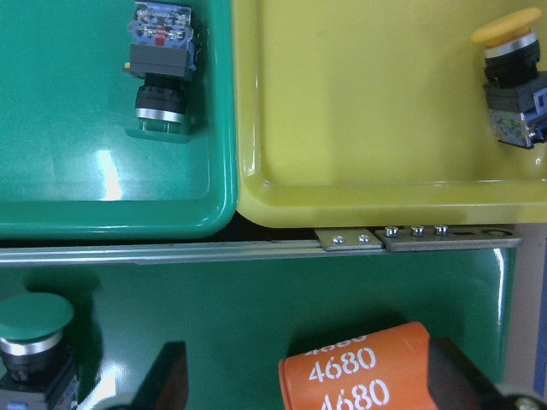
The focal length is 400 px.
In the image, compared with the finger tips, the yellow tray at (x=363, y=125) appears higher.
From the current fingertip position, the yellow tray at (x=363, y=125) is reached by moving 5cm right, 10cm up and 12cm forward.
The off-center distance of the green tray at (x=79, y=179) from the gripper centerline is 14cm left.
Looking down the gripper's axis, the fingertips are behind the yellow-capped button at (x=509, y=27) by 8cm.
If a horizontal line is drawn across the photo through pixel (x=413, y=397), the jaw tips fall above it.
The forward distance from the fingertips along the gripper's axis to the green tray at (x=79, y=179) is 12cm.
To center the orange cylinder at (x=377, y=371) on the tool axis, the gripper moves 4cm right and 4cm down.
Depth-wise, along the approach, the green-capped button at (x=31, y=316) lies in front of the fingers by 6cm.
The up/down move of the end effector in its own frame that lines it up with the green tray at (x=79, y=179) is 6cm up.
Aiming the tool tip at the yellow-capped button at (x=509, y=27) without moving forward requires 12cm right and 15cm up.
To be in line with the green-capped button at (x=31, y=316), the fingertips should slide 15cm left.
